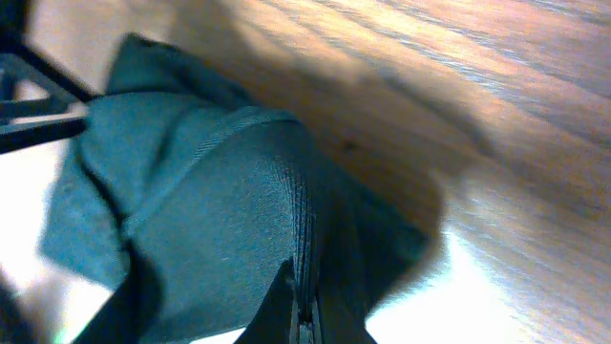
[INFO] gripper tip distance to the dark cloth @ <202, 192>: 5.6 cm.
